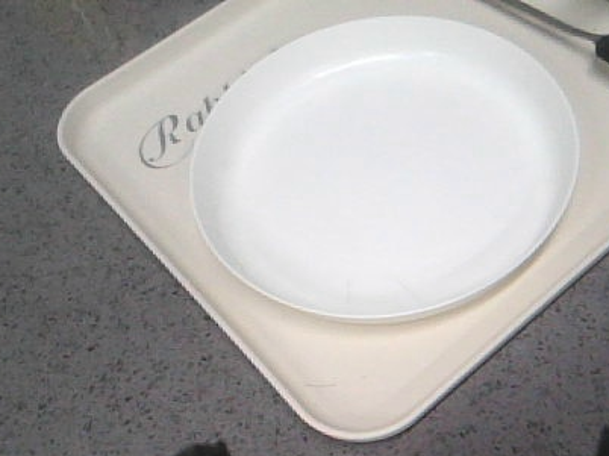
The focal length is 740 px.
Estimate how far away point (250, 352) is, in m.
0.319
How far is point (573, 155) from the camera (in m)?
0.348
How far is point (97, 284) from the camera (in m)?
0.357
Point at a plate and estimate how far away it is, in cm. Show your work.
Location: (387, 165)
Edges: (191, 169), (576, 169)
Size in the image = 576 − 191 = 385 px
Physical size ≈ 18.3 cm
Depth = focal length × physical size ÷ size in the image = 740 × 18.3 ÷ 385 = 35.2 cm
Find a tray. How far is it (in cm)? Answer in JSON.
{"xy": [359, 382], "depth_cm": 31.6}
